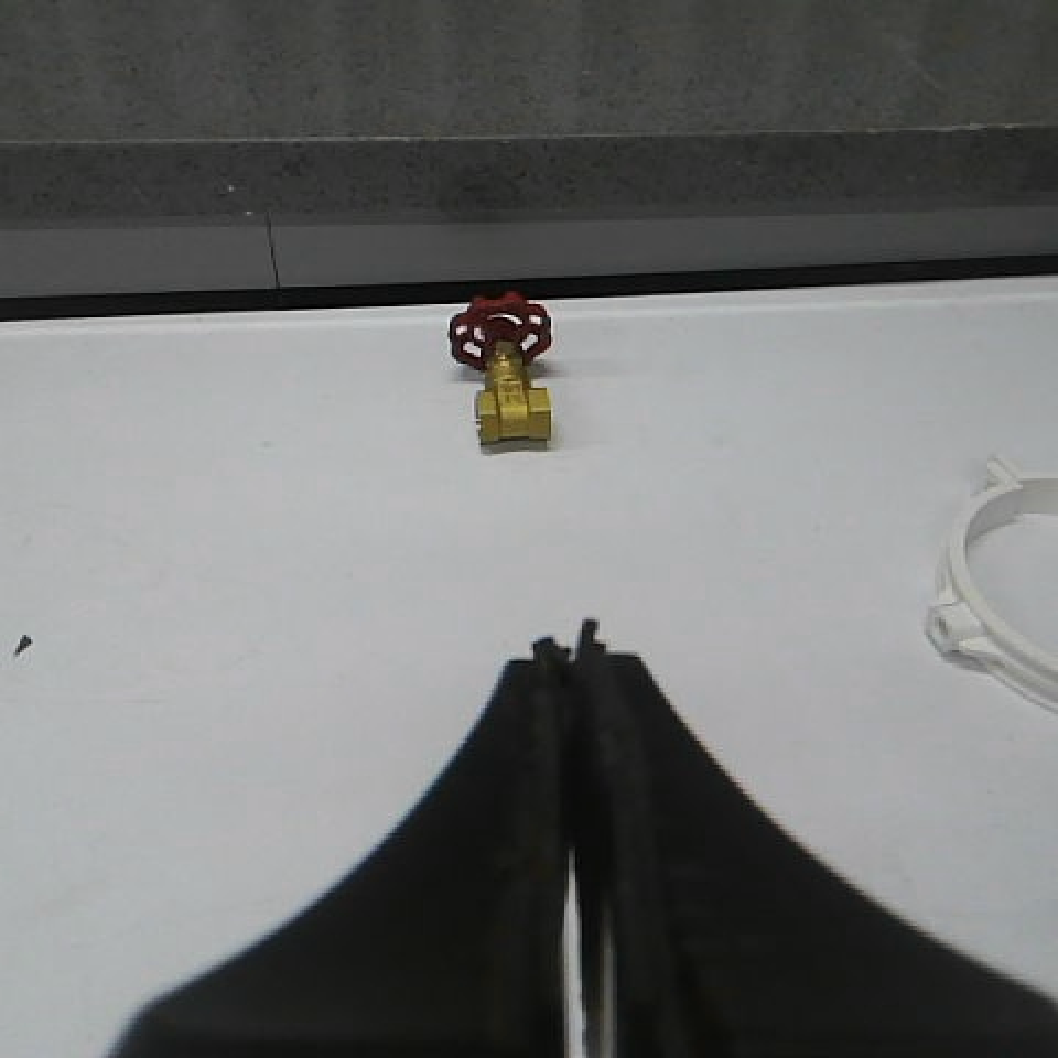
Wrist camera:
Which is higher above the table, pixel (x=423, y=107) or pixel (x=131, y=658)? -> pixel (x=423, y=107)
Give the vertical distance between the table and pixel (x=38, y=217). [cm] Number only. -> 6.0
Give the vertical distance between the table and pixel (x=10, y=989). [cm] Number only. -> 0.0
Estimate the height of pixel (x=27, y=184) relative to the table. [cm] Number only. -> 7.9
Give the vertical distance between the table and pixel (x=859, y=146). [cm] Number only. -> 8.5
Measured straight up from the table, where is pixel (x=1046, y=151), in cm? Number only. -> 7.7
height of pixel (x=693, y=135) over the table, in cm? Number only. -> 9.6
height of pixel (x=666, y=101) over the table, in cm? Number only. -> 9.4
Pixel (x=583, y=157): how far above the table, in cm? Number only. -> 8.5
